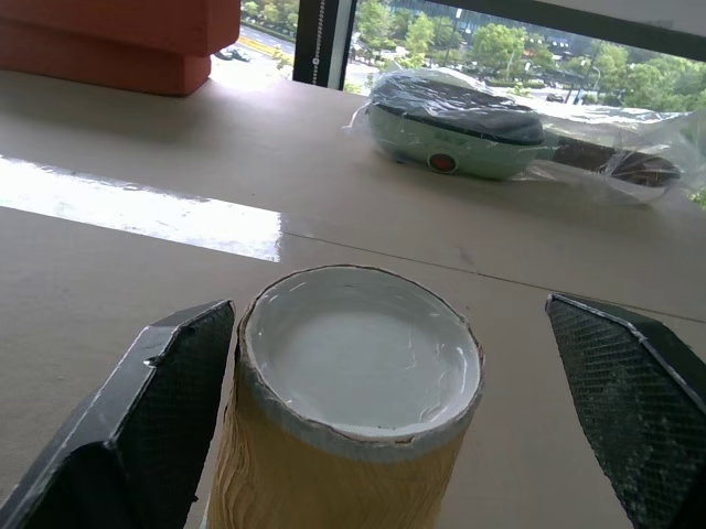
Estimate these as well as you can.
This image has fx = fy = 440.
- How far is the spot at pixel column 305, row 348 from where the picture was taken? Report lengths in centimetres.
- 8.3cm.
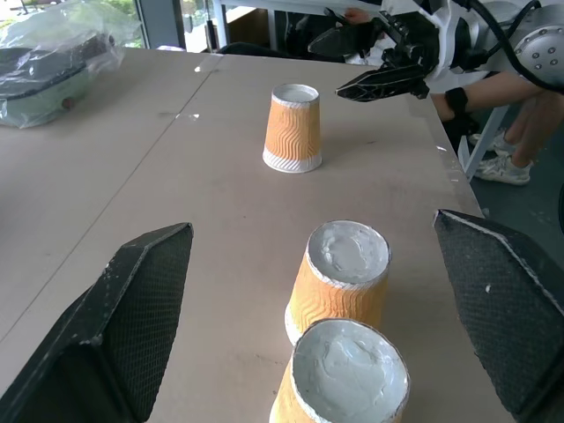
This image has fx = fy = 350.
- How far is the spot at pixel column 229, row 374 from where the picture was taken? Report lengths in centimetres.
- 23.7cm.
